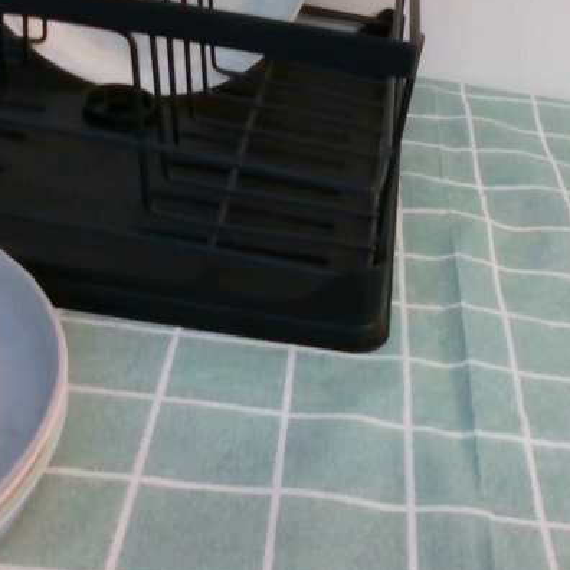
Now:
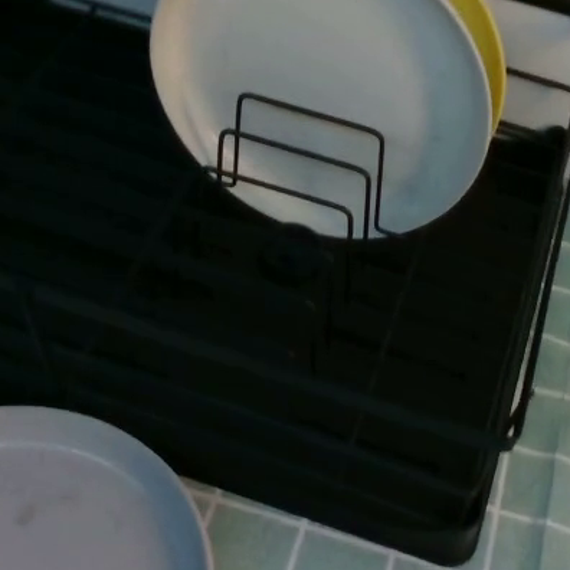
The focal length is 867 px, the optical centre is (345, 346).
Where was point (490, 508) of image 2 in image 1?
[395, 303]
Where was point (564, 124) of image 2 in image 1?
[392, 4]
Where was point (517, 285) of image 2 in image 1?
[376, 132]
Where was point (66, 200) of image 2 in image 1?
out of view
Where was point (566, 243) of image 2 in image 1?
[416, 114]
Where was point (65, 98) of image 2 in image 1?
out of view
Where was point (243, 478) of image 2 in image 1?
[94, 287]
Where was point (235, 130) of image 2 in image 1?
out of view
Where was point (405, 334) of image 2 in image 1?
[265, 169]
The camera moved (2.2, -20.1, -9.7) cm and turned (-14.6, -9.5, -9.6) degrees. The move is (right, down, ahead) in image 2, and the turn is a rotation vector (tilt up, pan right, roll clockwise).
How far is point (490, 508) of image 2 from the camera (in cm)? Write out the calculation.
In image 1: (395, 303)
Lens distortion: small
Without the rotation = (395, 303) rotated by (14.6, 9.5, 9.6) degrees = (574, 93)
Parallax in y = 93 - 508 = -415 px
Pixels from centre = 93 - 346 = -253 px
Depth = (focal length * move down - pixels from centre * move ahead) / parallax = (867 * (-20.1) - (-253) * (-9.7)) / (-415) = (-17426.7 - 2454.1) / (-415) = -19880.8 / (-415) = 47.9 cm
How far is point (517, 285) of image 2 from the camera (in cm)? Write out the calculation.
In image 1: (376, 132)
Lens distortion: small
Without the rotation = (376, 132) rotated by (14.6, 9.5, 9.6) degrees = (594, -110)
Parallax in y = -110 - 285 = -395 px
Pixels from centre = -110 - 346 = -456 px
Depth = (focal length * move down - pixels from centre * move ahead) / parallax = (867 * (-20.1) - (-456) * (-9.7)) / (-395) = (-17426.7 - 4423.2) / (-395) = -21849.9 / (-395) = 55.3 cm
